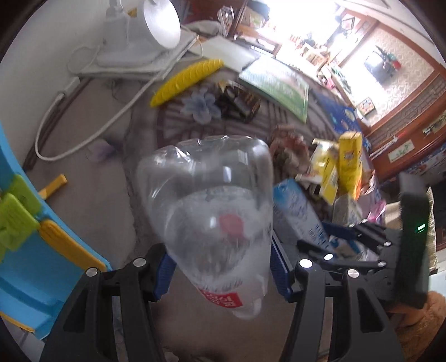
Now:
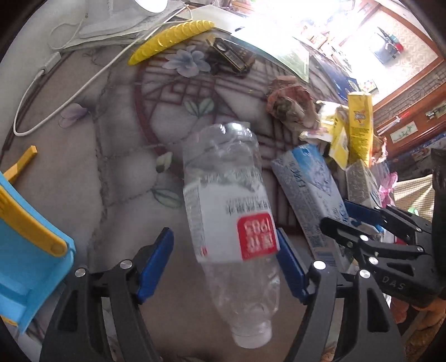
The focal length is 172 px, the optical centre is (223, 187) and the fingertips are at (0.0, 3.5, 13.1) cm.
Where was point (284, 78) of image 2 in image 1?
[284, 126]
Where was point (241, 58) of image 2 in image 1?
[248, 104]
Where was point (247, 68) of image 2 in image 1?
[252, 114]
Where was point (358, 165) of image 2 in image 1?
[345, 198]
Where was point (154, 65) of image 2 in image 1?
[172, 109]
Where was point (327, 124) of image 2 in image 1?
[319, 166]
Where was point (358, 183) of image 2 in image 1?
[342, 212]
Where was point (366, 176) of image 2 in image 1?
[349, 207]
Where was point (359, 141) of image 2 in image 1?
[348, 177]
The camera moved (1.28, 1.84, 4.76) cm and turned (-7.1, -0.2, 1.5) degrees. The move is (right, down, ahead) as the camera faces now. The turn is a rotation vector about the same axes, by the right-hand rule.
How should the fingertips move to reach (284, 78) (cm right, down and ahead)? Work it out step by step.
Same point in image 1: (284, 126)
Lens distortion: too large to triangulate
Depth by eye ≈ 18.6 cm
Right of the camera ≈ 8.2 cm
Down from the camera ≈ -14.8 cm
From the fingertips = (right, down, depth) − fingertips = (8.2, -14.8, 18.6) − (0.0, 3.5, 13.1) = (8.2, -18.3, 5.5) cm
Between the fingers? no
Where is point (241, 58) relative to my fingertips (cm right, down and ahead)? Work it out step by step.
Same point in image 1: (248, 104)
Lens distortion: too large to triangulate
Depth by eye ≈ 21.5 cm
Right of the camera ≈ 2.9 cm
Down from the camera ≈ -20.5 cm
From the fingertips = (right, down, depth) − fingertips = (2.9, -20.5, 21.5) − (0.0, 3.5, 13.1) = (2.9, -24.0, 8.4) cm
Between the fingers? no
